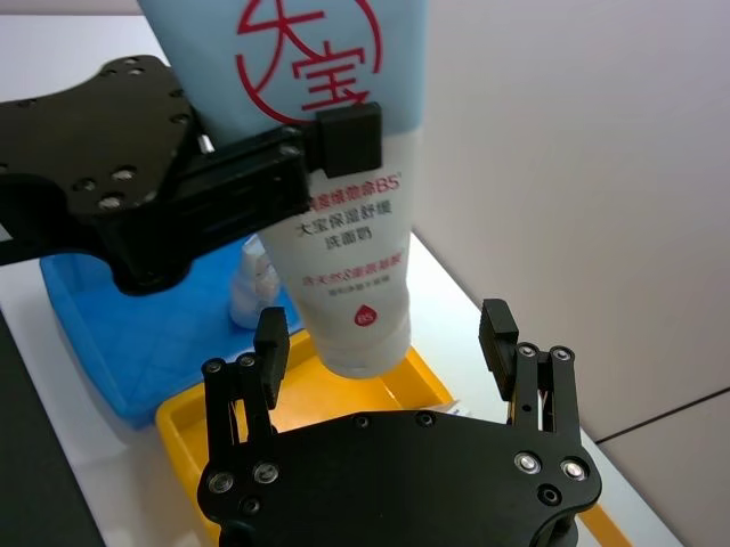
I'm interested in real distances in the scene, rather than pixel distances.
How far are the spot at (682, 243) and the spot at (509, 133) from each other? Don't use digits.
Two hundred eight millimetres.
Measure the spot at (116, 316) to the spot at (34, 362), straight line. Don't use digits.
Seventy-nine millimetres.
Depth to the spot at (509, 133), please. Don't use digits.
Five hundred seven millimetres.
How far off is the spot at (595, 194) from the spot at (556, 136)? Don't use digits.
Seventy-three millimetres.
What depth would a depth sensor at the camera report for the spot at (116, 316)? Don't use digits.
Four hundred fifty-six millimetres.
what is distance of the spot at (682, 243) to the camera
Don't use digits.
Four hundred fourteen millimetres.
